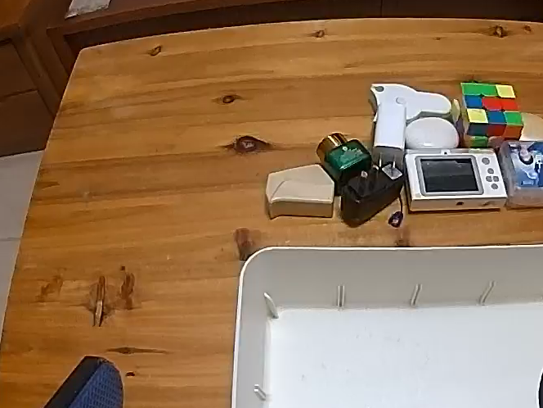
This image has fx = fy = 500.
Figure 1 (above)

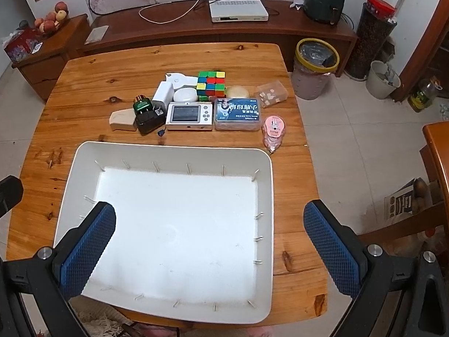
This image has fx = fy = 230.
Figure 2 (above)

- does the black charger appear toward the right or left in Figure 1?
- Right
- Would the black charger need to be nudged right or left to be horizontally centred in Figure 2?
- Right
